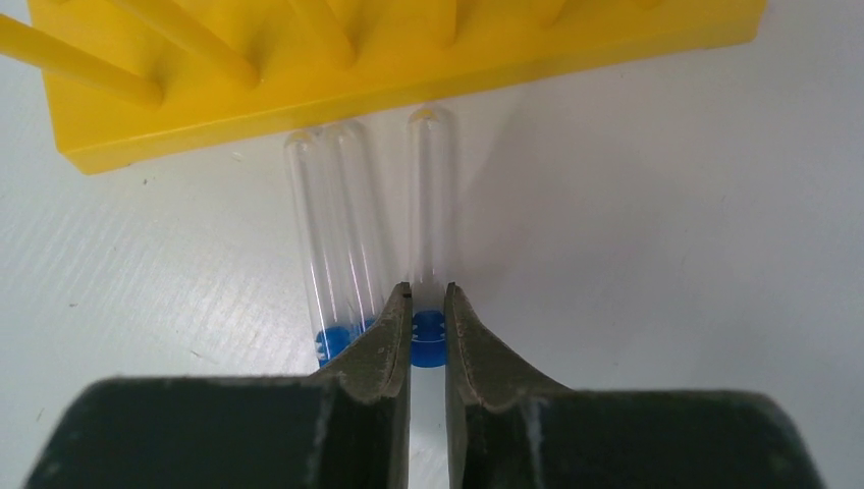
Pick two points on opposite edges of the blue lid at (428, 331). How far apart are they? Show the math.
Real size ≈ 1.8 cm
Endpoints: (428, 311), (428, 367)
Size in pixels = 367 - 311 = 56 px
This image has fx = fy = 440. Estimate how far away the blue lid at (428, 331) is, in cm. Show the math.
Distance from the camera = focal length × real size / size in pixels = 440 × 1.8 / 56 = 14.1 cm
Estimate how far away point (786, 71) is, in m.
0.14
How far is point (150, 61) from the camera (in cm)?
13.8
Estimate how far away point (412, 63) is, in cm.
13.5
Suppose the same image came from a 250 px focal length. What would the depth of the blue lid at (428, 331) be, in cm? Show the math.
Distance from the camera = focal length × real size / size in pixels = 250 × 1.8 / 56 = 8.0 cm
